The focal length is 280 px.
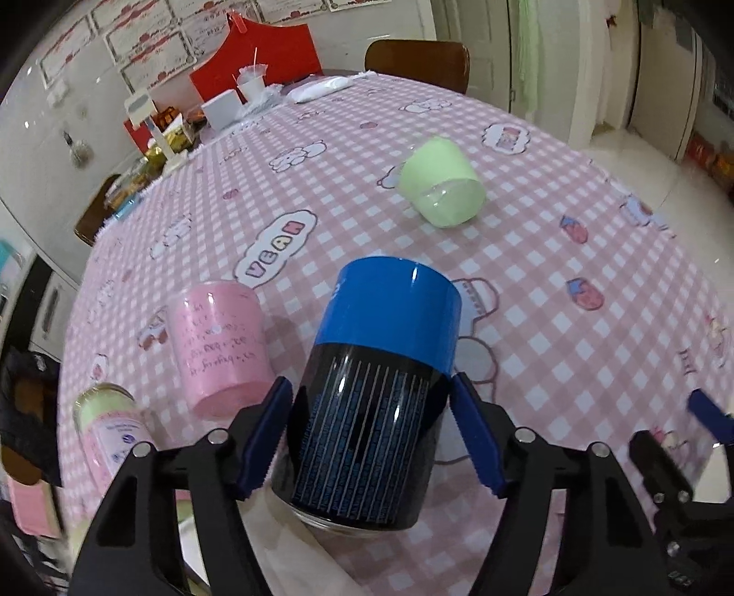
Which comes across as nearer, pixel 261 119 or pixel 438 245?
pixel 438 245

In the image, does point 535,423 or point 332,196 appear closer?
point 535,423

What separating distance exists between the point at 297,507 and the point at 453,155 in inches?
8.57

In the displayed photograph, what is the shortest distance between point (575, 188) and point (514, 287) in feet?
0.52

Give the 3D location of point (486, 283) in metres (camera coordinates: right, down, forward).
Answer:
(0.078, -0.016, 0.180)

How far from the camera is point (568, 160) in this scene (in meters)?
0.23

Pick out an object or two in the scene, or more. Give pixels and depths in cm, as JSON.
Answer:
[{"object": "blue-and-black cup", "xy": [376, 381], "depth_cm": 9.5}]

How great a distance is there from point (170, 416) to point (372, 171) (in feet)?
0.97

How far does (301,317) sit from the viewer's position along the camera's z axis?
0.20 metres

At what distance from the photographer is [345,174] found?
0.912 ft

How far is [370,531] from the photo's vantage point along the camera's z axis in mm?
75

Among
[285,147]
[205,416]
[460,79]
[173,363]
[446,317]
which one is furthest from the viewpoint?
[460,79]

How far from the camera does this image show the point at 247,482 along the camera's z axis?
6.2cm

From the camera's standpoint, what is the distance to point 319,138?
348 mm

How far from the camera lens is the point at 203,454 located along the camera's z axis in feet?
0.20

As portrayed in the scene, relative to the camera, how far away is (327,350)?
10.6 cm

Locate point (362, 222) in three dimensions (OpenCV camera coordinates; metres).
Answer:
(-0.006, -0.072, 0.232)

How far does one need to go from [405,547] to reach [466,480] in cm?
5.0
